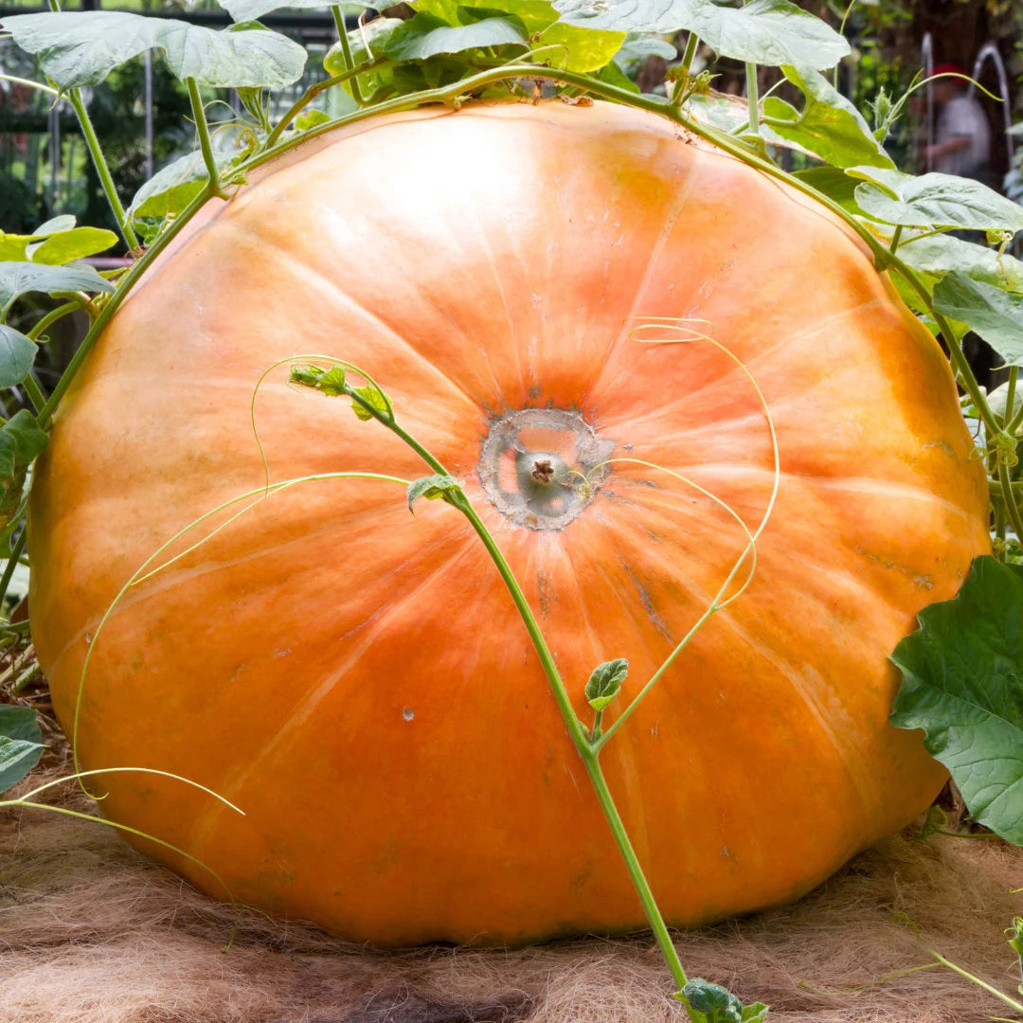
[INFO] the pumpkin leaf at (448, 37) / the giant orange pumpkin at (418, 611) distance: 71 cm
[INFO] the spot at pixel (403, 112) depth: 222 cm
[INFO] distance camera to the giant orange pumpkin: 190 cm
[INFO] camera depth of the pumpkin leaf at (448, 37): 216 cm
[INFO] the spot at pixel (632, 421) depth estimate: 197 cm
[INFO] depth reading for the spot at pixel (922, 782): 208 cm
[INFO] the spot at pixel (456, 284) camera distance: 198 cm
